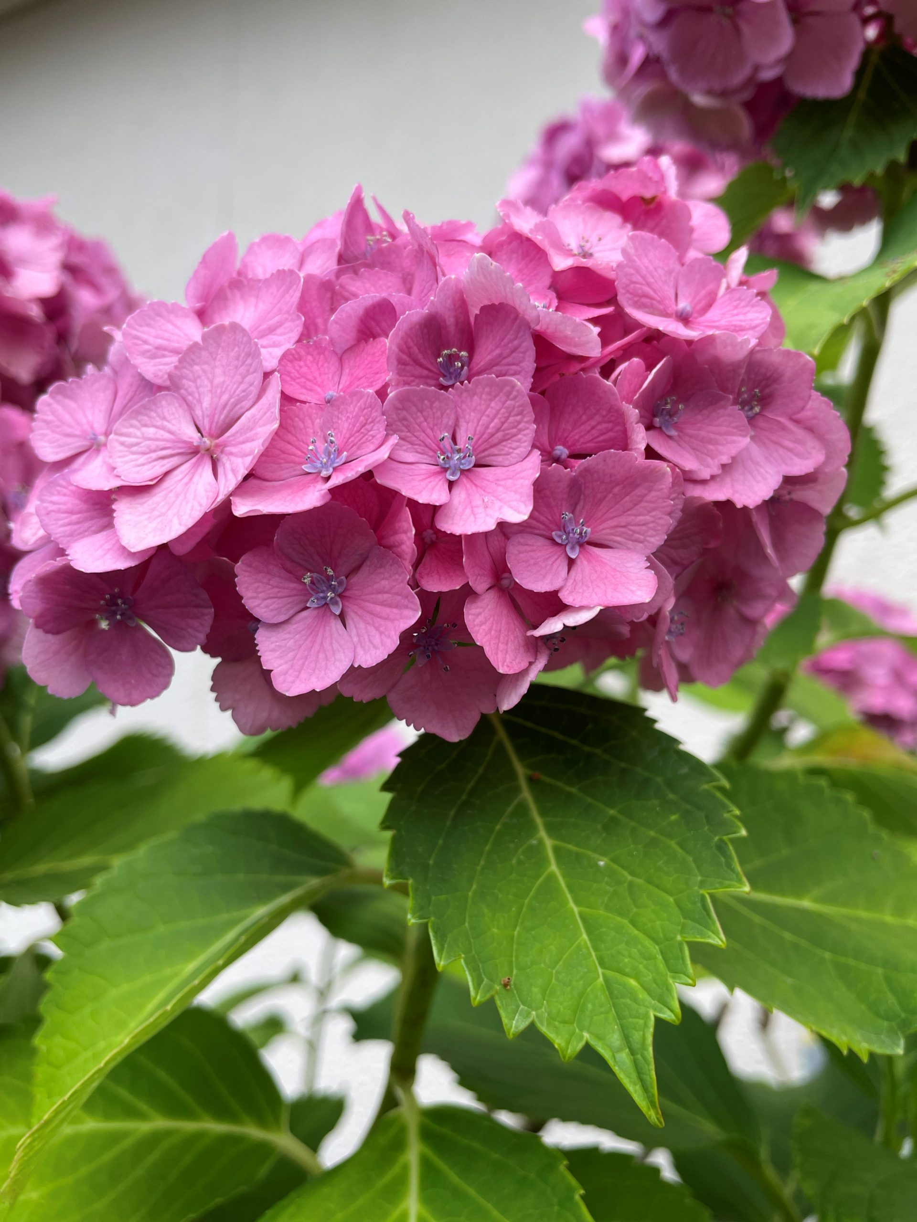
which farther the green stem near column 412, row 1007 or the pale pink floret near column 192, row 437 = green stem
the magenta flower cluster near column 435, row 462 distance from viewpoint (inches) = 10.0
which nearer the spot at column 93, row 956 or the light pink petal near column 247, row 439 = light pink petal near column 247, row 439
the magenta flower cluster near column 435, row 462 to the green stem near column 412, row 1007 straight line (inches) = 6.3
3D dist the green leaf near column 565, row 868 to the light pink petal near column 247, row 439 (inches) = 4.1
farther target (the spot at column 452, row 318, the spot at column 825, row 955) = spot at column 825, row 955
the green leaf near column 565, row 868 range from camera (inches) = 10.6
